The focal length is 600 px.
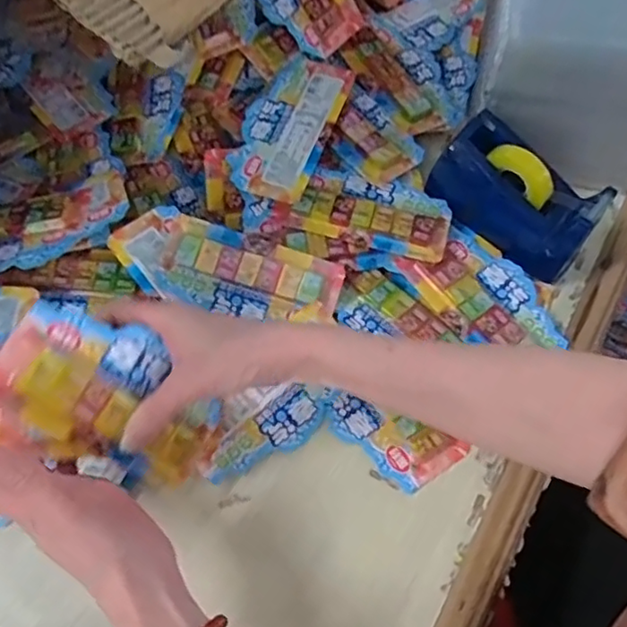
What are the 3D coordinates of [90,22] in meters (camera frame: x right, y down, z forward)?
(-0.113, -0.147, 0.302)

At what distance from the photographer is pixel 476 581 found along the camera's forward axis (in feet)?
1.307

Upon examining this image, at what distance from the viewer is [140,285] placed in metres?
0.482

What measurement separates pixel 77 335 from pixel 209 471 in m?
0.141

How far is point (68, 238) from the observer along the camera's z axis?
0.470 meters

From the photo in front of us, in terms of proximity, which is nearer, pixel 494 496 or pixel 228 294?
pixel 494 496

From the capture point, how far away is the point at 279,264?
18.82 inches

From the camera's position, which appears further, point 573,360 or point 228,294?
point 228,294

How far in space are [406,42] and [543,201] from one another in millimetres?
245

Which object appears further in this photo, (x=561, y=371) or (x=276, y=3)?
(x=276, y=3)

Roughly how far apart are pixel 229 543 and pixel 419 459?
0.489 ft

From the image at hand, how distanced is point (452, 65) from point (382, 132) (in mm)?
117

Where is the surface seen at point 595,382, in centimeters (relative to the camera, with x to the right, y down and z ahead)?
(15.3, 3.8, 32.6)

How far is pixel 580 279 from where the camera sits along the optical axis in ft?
1.655

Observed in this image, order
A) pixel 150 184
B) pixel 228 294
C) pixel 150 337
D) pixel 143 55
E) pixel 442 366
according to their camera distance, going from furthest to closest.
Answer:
pixel 150 184
pixel 228 294
pixel 150 337
pixel 442 366
pixel 143 55

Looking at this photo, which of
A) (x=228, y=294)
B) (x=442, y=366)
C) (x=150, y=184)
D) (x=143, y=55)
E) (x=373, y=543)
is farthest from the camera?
(x=150, y=184)

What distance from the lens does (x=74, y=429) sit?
357 millimetres

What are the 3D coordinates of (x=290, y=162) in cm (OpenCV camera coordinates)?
(-1.9, -12.9, 51.2)

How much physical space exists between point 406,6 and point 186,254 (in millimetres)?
363

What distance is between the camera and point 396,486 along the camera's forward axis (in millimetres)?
438

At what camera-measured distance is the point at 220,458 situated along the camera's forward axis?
1.424 feet

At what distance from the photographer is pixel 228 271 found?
1.570ft

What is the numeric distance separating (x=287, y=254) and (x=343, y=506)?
0.653ft
